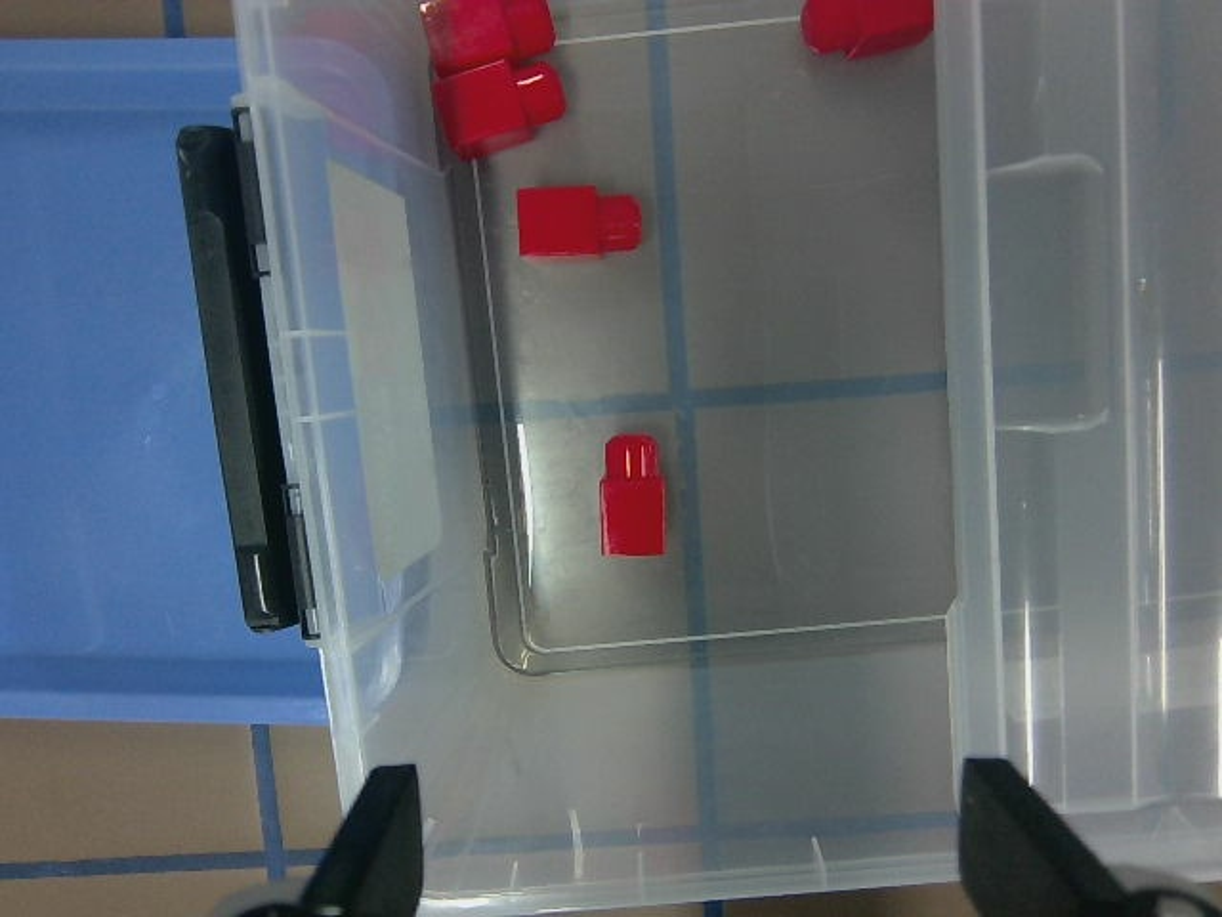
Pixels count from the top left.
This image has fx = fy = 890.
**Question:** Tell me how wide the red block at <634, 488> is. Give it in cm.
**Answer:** 3.0cm

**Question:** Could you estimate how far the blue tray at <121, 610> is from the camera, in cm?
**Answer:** 47.5cm

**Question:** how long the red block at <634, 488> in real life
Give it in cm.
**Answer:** 5.8cm

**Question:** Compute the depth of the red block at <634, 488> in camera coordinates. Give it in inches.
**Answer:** 16.7in

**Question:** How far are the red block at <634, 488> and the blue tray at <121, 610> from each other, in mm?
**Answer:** 288mm

